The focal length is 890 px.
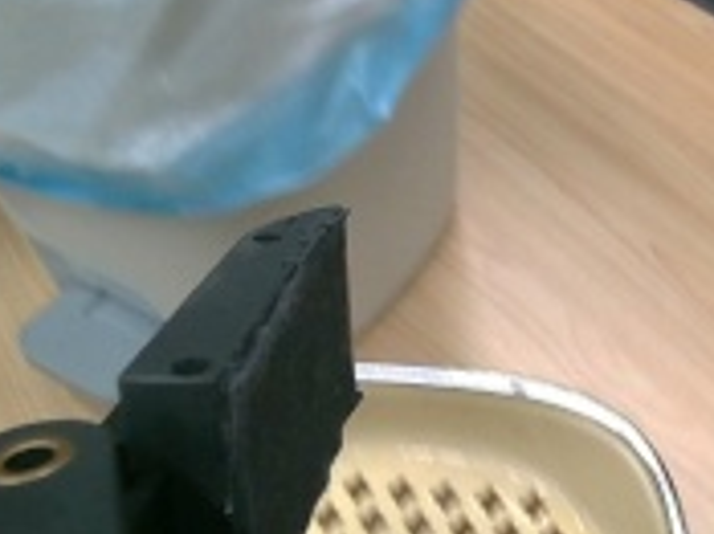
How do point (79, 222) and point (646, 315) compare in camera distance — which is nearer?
point (79, 222)

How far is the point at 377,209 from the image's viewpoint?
364 millimetres

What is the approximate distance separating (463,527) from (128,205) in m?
0.14

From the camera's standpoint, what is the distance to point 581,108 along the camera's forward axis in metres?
0.49

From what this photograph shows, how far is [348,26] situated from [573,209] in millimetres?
236

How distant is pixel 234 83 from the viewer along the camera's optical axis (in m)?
0.24

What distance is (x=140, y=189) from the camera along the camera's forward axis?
27.1 centimetres

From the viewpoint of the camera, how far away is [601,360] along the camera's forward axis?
15.27 inches

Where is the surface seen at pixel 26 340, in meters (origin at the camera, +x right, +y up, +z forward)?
(-0.131, -0.029, 0.400)

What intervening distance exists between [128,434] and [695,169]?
1.424 ft

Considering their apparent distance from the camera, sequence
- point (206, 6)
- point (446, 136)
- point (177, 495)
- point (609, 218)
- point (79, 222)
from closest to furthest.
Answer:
point (177, 495), point (206, 6), point (79, 222), point (446, 136), point (609, 218)

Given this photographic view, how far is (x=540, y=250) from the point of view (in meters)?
0.43

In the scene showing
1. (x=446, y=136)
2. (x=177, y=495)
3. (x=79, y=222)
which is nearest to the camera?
(x=177, y=495)

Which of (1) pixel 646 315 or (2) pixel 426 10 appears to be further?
(1) pixel 646 315

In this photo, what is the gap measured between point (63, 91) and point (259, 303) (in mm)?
190

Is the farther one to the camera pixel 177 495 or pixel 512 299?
pixel 512 299

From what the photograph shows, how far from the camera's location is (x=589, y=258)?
0.42m

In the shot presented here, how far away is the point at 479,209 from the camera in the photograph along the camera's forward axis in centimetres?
45.3

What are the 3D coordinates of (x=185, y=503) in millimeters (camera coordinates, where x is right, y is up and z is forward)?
(-12, -18, 73)

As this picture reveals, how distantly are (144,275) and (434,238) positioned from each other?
0.459ft

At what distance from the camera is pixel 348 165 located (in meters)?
0.33

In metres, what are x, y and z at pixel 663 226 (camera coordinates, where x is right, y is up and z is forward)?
(0.155, 0.020, 0.432)

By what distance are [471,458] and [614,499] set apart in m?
0.04
